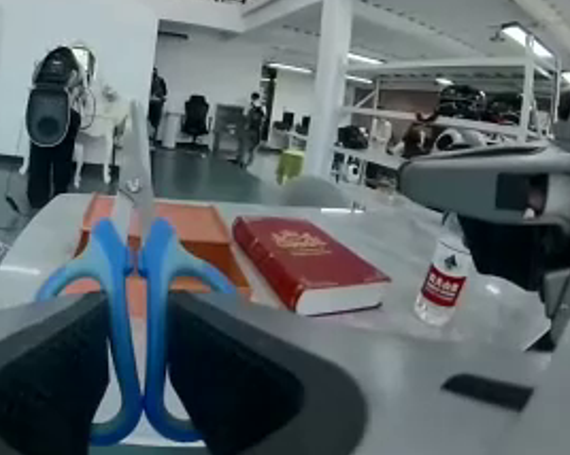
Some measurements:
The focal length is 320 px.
Q1. Does point 215,11 sit beyond the 2 m mark from the camera? (yes/no)
A1. Yes.

Q2. Tell me the distance from the camera to point 154,419. (in m) Leave out the unit.
A2. 0.11

Q3. Which is closer to the camera if you compare point 332,92 and point 300,60?
A3. point 332,92

Q4. So is point 198,88 further from the camera than 13 m, would you say? (yes/no)
A4. No.

